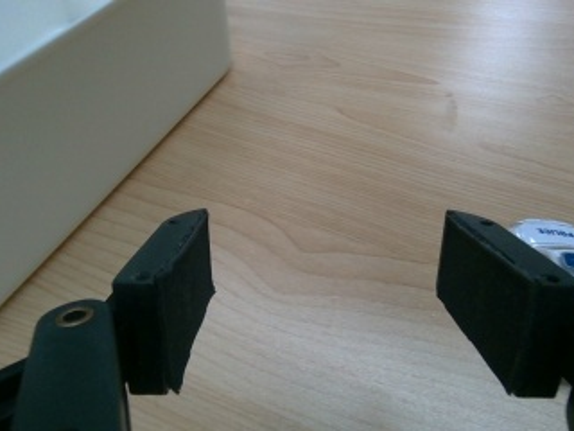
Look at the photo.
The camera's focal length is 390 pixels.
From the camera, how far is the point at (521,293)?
The z-distance from the camera to the point at (521,293) is 6.9 cm.
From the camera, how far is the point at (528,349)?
The z-distance from the camera to the point at (528,349) is 6.9 cm.
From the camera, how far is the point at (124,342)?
The z-distance from the camera to the point at (124,342) is 7.0 cm.
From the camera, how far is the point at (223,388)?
The z-distance from the camera to the point at (223,388) is 15.8 cm.
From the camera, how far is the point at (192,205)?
The z-distance from the camera to the point at (192,205) is 21.7 cm.
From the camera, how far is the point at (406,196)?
The z-distance from the camera to the point at (406,196) is 21.1 cm.
